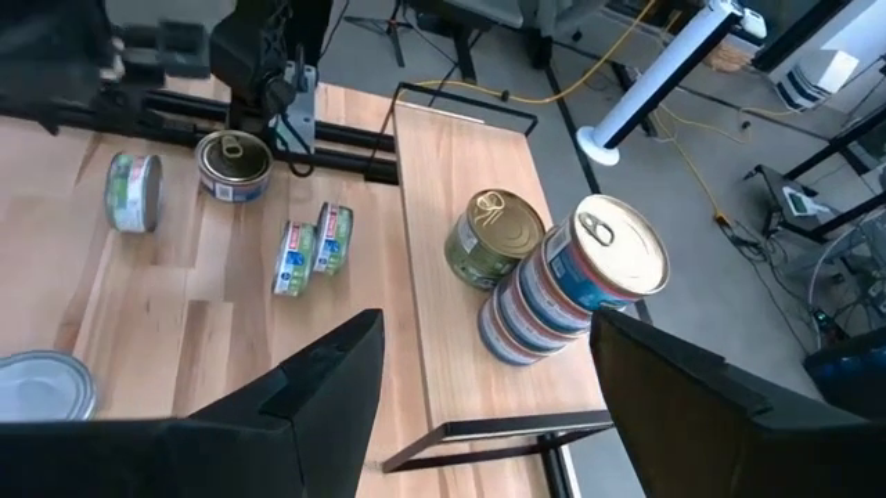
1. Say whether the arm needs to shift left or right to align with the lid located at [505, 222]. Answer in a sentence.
To line up with the lid located at [505, 222], the gripper must shift right.
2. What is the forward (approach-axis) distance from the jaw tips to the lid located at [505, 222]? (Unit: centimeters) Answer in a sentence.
The forward distance from the fingertips along the approach axis to the lid located at [505, 222] is 33.0 centimeters.
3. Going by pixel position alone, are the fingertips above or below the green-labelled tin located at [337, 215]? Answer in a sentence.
In the picture, the fingertips are below the green-labelled tin located at [337, 215].
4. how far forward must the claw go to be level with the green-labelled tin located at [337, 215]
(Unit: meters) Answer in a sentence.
The approach depth from the fingertips to the green-labelled tin located at [337, 215] is about 0.400 meters.
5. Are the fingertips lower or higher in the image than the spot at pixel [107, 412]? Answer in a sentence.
The fingertips are higher in the image.
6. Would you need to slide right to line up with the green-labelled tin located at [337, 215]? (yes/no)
No
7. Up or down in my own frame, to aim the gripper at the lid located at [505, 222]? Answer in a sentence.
For pointing at the lid located at [505, 222], the required vertical shift in the gripper's frame is down.
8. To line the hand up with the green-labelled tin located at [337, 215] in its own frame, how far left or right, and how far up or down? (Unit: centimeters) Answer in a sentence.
The sideways and vertical offset from the gripper's axis to the green-labelled tin located at [337, 215] is 14.4 centimeters to the left and 8.9 centimeters down.
